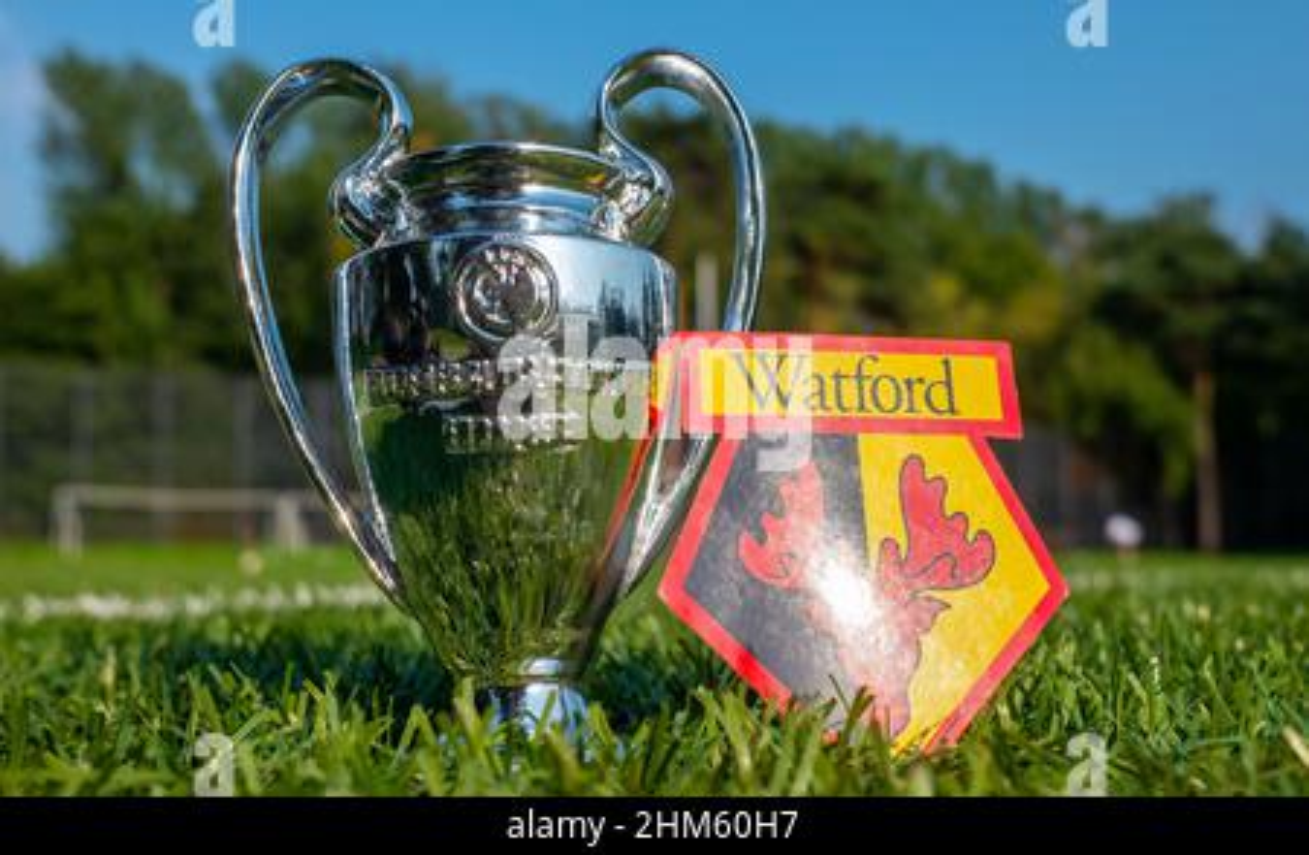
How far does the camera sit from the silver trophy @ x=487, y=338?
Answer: About 444 mm from the camera.
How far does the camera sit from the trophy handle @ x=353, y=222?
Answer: About 479 mm from the camera.
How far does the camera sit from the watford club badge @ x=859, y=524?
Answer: About 470 mm from the camera.
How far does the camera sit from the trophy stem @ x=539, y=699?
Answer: About 469 mm from the camera.
